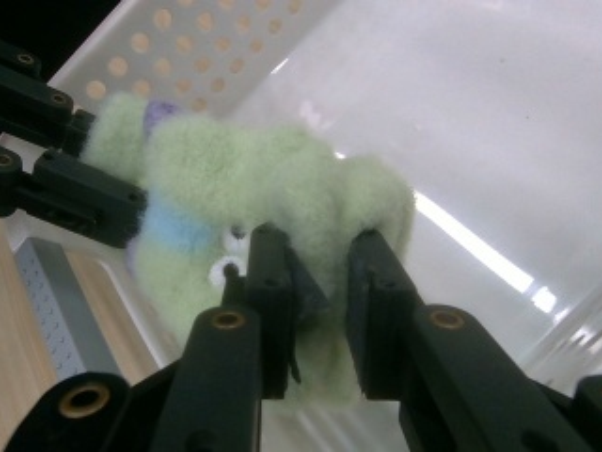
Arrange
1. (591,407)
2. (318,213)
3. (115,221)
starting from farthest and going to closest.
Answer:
1. (115,221)
2. (318,213)
3. (591,407)

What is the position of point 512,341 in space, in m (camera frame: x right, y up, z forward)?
(0.075, -0.041, 0.150)

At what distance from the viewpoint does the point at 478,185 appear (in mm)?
174

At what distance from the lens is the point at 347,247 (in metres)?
0.091

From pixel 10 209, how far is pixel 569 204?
7.48 inches

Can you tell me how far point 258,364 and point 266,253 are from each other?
0.091 ft

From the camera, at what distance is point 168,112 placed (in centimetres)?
11.7

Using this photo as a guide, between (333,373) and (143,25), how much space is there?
6.81 inches

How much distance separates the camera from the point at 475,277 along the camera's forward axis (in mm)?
162

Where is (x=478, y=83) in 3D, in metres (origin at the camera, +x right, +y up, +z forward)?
(0.080, 0.064, 0.189)

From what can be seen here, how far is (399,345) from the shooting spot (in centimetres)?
7.6

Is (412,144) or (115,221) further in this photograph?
(412,144)

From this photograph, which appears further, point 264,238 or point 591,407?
point 264,238

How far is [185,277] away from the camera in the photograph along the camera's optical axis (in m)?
0.097

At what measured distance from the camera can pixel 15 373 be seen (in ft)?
0.764

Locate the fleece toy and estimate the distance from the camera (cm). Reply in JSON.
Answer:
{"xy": [253, 177], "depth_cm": 9.5}

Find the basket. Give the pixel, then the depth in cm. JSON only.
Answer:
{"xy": [187, 44], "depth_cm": 20.1}

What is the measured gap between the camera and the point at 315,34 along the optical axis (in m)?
0.238

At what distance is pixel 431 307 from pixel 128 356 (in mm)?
182
